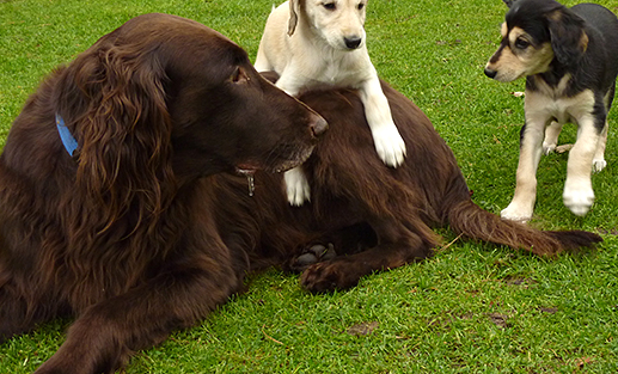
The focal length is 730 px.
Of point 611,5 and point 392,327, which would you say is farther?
point 611,5

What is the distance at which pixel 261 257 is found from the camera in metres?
3.51

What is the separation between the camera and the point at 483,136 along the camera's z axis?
482 centimetres

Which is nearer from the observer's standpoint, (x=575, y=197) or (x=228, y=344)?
(x=228, y=344)

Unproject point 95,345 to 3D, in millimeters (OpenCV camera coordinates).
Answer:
(-768, 571, 2652)

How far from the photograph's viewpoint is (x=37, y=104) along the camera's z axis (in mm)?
2881

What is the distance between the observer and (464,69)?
19.8 feet

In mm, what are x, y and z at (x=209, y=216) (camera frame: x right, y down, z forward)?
(-430, 129, 3174)

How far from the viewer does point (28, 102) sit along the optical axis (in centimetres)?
296

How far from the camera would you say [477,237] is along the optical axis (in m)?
3.41

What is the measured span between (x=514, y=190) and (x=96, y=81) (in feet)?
7.98

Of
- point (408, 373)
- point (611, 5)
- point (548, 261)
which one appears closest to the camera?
point (408, 373)

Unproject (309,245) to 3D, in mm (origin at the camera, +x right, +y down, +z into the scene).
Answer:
(0, 289, 3602)

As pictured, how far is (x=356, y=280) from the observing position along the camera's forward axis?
322cm

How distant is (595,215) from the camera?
11.8 ft

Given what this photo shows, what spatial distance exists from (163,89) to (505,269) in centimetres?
167

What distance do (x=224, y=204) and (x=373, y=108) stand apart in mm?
864

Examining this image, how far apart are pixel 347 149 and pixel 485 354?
126 centimetres

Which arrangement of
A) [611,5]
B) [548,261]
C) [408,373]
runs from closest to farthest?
[408,373] → [548,261] → [611,5]

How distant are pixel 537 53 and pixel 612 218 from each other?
90 centimetres

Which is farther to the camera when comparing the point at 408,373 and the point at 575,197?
the point at 575,197

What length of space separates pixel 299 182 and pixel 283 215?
20 cm

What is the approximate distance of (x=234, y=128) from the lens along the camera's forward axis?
2763mm
